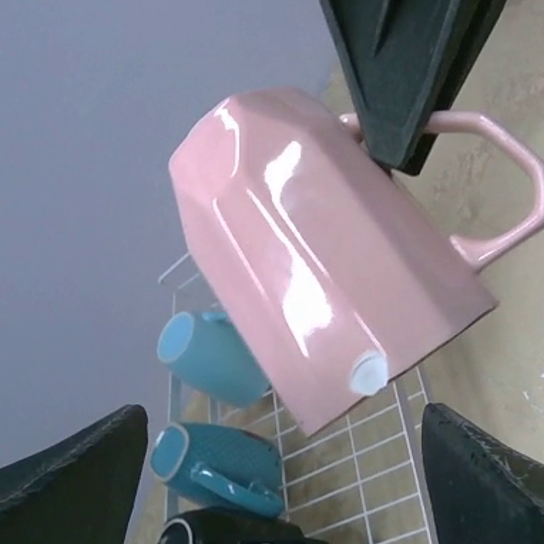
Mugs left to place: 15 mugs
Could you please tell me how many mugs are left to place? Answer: There are 15 mugs left to place.
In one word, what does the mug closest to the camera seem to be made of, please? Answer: Ceramic
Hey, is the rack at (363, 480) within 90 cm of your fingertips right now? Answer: yes
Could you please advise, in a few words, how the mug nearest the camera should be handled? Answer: Gently, as it may break.
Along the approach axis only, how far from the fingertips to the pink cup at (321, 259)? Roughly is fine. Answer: around 4 cm
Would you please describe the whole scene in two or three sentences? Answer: A glossy pink mug is tilted close to the camera, with a dark gripper part at its handle. Behind it, two blue mugs and a dark object sit at a white wire rack. The background is a plain bluish-grey area beside a beige surface.
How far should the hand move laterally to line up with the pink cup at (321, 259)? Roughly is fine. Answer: 1 cm to the right
